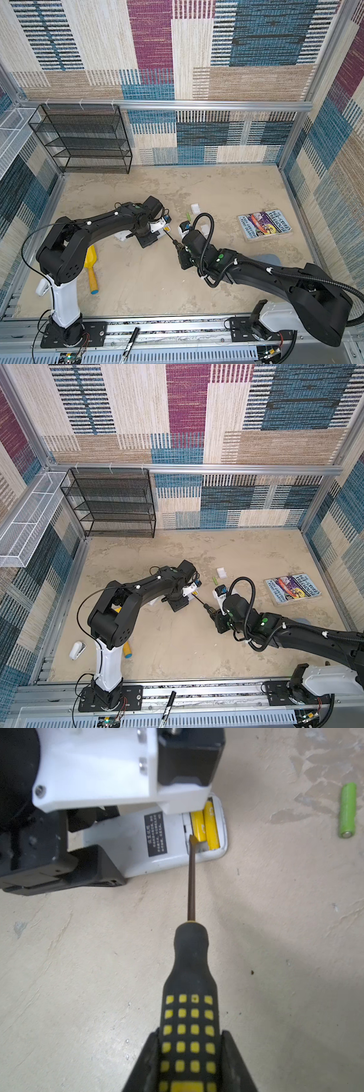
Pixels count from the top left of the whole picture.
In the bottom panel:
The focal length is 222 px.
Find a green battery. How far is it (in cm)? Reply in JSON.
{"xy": [347, 809], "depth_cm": 17.6}
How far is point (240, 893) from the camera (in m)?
0.186
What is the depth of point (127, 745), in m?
0.100
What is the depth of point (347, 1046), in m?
0.144
